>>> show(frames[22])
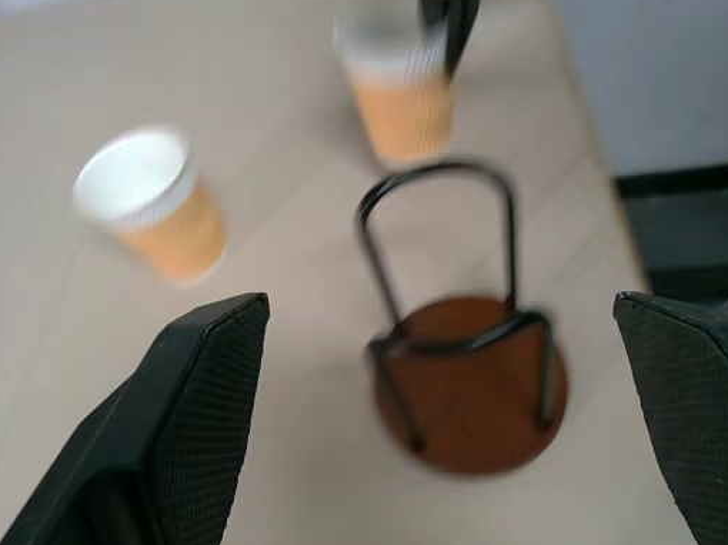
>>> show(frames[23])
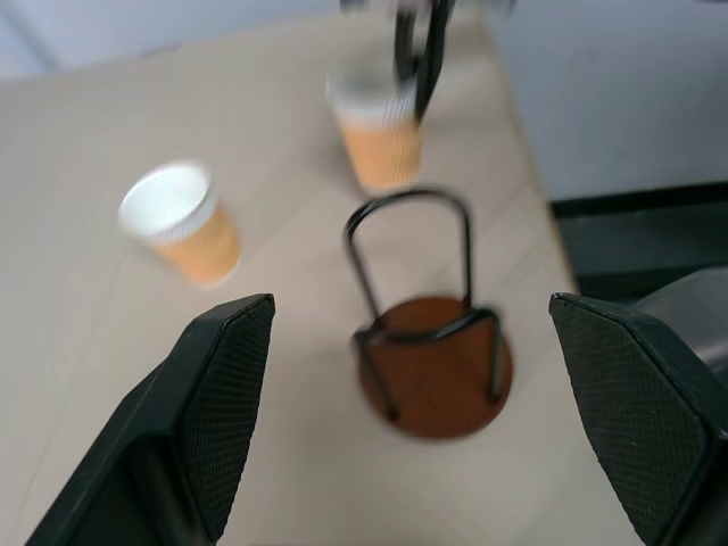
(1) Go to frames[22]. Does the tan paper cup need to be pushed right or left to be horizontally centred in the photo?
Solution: Right.
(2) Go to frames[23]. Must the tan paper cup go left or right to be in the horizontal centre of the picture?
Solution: Right.
